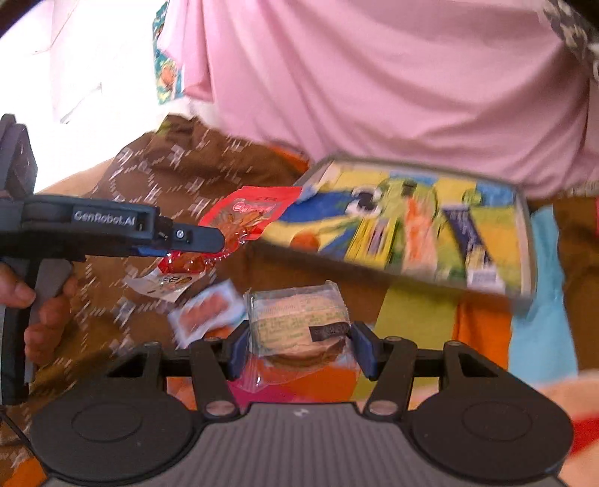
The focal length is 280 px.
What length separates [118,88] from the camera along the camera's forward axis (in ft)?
2.566

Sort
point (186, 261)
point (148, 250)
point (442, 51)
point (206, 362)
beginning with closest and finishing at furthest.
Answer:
point (206, 362) < point (148, 250) < point (186, 261) < point (442, 51)

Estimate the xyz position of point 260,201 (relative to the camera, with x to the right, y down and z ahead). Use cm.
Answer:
(-3.7, -5.1, 23.8)

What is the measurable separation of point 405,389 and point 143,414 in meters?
0.064

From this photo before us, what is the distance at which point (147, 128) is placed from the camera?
80.5 cm

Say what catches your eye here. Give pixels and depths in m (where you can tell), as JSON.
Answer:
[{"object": "clear-wrapped biscuit pack", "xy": [295, 322]}, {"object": "red pouch", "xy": [247, 213], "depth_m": 0.229}]

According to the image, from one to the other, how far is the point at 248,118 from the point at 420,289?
484mm

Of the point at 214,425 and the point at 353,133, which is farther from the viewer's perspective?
the point at 353,133

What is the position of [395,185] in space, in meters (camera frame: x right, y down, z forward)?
(0.154, -0.122, 0.429)

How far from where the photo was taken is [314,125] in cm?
47.9

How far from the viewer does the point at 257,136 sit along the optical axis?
54.2cm

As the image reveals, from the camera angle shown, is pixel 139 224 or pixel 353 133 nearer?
pixel 139 224

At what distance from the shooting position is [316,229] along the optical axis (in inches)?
15.29

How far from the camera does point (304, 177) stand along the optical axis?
45.1 cm

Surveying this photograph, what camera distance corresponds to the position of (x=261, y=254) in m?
0.380

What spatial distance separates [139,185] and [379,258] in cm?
40.6

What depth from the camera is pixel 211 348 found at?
0.089m

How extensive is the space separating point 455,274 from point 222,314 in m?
0.267
